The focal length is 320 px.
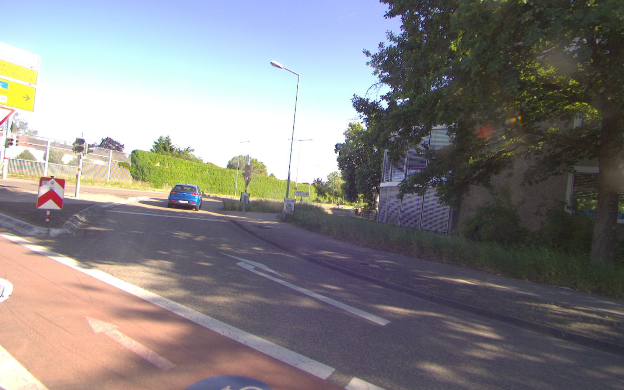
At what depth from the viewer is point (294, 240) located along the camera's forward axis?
11342mm

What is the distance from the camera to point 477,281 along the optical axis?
25.5 feet

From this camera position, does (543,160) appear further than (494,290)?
Yes

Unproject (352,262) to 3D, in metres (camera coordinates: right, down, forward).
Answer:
(1.02, 1.49, 8.46)

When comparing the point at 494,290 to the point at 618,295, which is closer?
the point at 494,290

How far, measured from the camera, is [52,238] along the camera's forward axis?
7411 millimetres

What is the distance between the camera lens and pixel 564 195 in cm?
1547

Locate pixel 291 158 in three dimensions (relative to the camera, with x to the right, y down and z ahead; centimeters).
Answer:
(-131, -252, 1872)

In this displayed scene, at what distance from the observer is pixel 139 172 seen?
170 feet

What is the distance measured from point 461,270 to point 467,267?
664 mm

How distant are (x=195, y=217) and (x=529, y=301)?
13929 mm

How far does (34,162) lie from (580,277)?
53084mm

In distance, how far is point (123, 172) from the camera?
50.3 m

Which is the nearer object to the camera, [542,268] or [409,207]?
[542,268]

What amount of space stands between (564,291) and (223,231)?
10.6 meters

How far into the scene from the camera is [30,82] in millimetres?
12906

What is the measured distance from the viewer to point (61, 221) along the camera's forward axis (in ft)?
27.5

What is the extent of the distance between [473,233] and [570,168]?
6.30 metres

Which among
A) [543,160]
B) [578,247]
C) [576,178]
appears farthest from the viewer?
[576,178]

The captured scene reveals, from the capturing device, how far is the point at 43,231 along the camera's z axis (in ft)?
24.2

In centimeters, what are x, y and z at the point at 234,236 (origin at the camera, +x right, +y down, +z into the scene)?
(-279, 111, 1139)

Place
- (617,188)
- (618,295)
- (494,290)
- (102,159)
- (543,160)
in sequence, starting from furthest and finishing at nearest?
(102,159) → (543,160) → (617,188) → (618,295) → (494,290)

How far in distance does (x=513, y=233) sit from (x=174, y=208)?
17.3m
